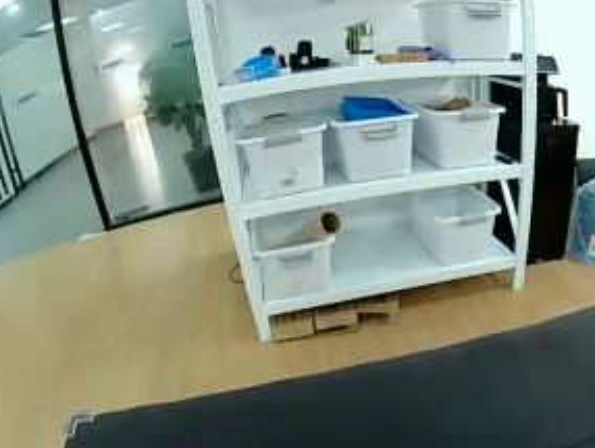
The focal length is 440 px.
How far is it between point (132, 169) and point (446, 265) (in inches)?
88.74

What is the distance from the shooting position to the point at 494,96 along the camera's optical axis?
1.805 metres

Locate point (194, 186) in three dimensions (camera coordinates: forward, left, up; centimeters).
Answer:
(306.4, 73.1, 28.1)

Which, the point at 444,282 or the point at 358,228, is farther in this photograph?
the point at 358,228

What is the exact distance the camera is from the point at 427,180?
1.492 metres

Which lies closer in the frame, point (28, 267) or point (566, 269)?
point (566, 269)

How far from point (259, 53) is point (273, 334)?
1.132 m

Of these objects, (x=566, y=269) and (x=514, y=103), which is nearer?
(x=514, y=103)

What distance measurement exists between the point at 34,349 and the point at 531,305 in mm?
2314

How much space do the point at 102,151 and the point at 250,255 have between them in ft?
6.242

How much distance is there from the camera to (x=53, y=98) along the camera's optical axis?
2.664 metres

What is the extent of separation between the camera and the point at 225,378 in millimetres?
1508

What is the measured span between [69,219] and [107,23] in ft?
4.742

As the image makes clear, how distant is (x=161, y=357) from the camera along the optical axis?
1.671 m

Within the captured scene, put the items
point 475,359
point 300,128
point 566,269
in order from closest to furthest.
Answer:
point 475,359 < point 300,128 < point 566,269

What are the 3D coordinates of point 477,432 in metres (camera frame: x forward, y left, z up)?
(0.352, -0.168, -0.192)

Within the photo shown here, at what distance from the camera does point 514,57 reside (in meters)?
1.419

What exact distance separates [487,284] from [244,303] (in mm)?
1081

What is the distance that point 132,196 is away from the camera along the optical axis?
3.037m

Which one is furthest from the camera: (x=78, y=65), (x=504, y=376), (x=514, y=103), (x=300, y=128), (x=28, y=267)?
(x=28, y=267)

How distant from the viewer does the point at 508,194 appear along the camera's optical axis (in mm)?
1673

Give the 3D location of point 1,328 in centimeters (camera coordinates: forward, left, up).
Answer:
(207.7, 174.7, -49.4)

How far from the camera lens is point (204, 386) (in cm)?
148.3
